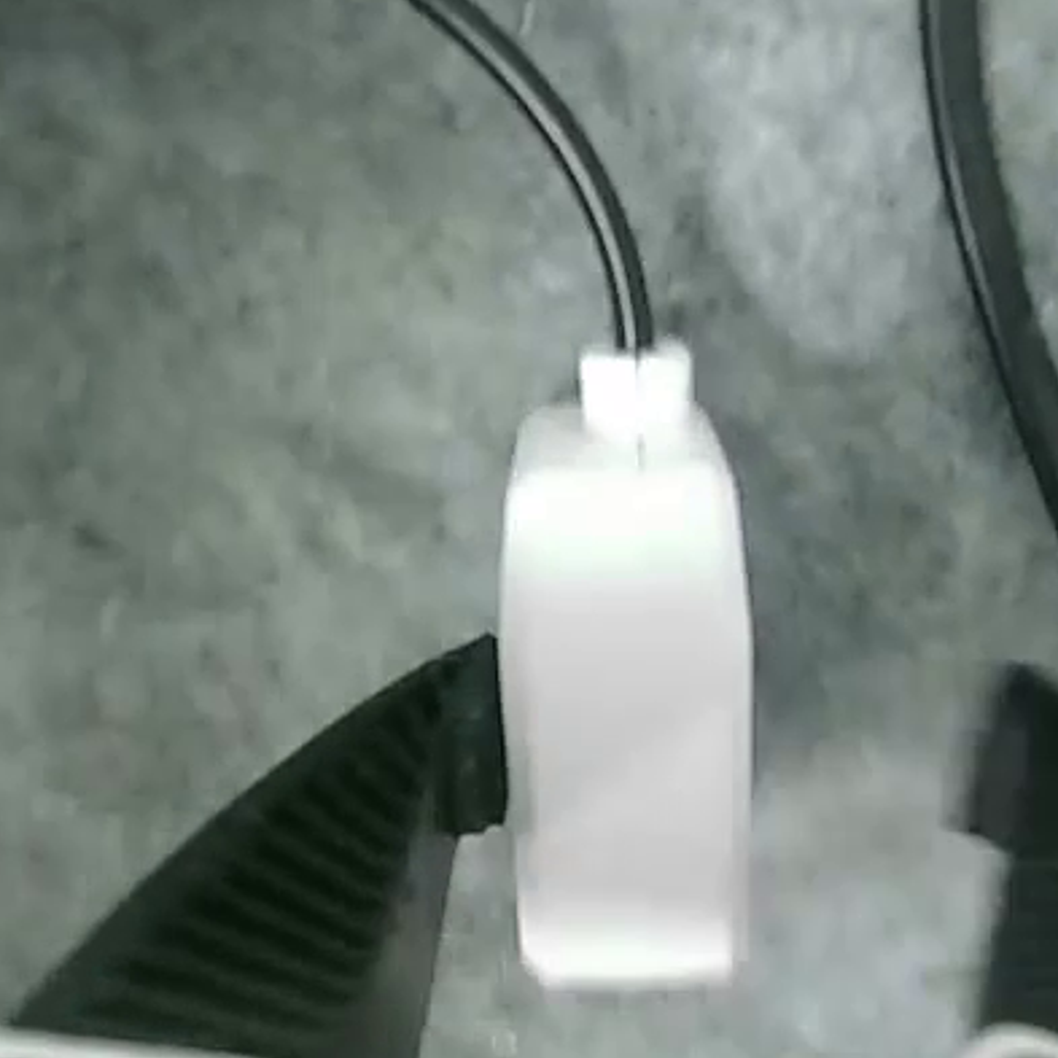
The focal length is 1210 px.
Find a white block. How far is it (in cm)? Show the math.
Pixel: (628, 703)
Edges: (502, 670), (752, 662)
Apparent size = sqrt((752 - 502)^2 + (670 - 662)^2) = 250 px
Actual size ≈ 2.1 cm
Depth = focal length * actual size / apparent size = 1210 * 2.1 / 250 = 10.2 cm
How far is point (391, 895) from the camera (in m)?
0.092
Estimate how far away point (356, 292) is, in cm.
11.4
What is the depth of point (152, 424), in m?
0.119
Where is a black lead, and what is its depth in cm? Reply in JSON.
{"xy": [526, 98], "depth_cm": 10.1}
